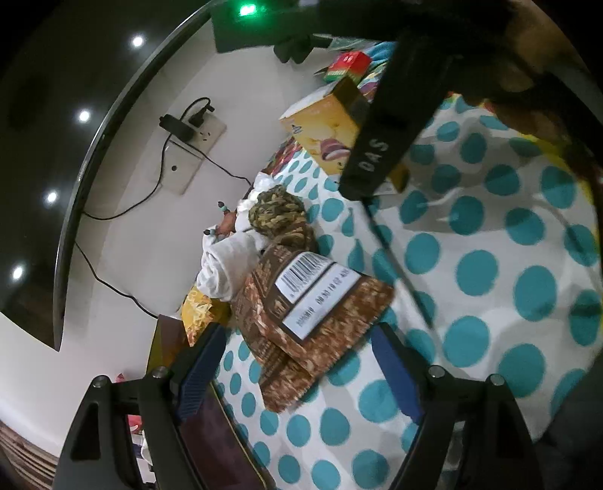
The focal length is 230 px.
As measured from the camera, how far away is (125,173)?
13.82 inches

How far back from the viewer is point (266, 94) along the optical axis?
15.57 inches

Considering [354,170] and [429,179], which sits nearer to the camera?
[354,170]

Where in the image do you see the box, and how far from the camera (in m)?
(328, 128), 0.123 m

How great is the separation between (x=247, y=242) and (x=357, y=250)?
0.121 m

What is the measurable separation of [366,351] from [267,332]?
2.34 inches

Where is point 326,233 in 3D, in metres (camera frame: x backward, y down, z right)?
(-0.196, -0.023, 0.024)

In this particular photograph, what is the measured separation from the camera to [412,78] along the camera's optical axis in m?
0.043

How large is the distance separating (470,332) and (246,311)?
0.473ft

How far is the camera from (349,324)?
0.115 meters

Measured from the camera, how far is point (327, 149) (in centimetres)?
14.1

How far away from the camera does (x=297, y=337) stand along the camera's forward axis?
12.2 centimetres

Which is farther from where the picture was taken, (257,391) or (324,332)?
(257,391)

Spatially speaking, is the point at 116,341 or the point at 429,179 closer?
the point at 429,179

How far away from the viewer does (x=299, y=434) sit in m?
0.123

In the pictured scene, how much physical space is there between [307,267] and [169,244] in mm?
434

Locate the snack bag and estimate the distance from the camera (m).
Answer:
[305, 302], 0.123 m

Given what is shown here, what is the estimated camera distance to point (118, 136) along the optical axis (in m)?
0.309

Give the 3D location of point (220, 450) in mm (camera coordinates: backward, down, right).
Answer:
(-159, 186, -76)
